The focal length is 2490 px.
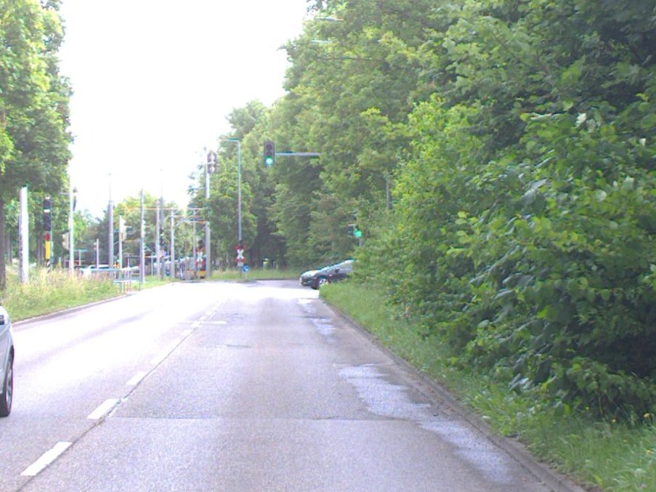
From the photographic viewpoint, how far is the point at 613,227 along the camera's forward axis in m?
16.8

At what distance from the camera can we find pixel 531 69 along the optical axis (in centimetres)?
2242

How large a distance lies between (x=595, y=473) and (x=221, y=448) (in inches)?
173

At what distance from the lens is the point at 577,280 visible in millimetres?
17113

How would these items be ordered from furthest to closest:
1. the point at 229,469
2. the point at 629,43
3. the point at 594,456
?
the point at 629,43 > the point at 229,469 > the point at 594,456

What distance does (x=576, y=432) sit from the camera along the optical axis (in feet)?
58.4

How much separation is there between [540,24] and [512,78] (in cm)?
363

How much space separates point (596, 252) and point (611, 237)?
24 cm

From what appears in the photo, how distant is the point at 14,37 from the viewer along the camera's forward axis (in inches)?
1900

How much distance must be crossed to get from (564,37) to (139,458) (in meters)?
6.39

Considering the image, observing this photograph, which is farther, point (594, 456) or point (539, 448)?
point (539, 448)

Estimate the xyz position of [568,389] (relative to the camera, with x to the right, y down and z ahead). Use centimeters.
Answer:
(186, 110, 1925)

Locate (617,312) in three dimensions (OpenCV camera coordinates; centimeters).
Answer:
(200, 46, 1718)

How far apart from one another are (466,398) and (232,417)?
12.4 ft

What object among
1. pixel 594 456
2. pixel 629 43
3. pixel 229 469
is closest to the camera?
pixel 594 456

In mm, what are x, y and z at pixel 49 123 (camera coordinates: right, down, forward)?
(-6711, -2942, 59879)

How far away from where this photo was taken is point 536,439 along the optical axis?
767 inches

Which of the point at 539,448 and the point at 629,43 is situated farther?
the point at 629,43

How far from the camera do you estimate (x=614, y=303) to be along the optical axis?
16.5 meters

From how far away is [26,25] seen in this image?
48.7m

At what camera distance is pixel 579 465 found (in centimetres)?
1682

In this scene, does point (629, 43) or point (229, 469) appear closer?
point (229, 469)

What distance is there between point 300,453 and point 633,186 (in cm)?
360
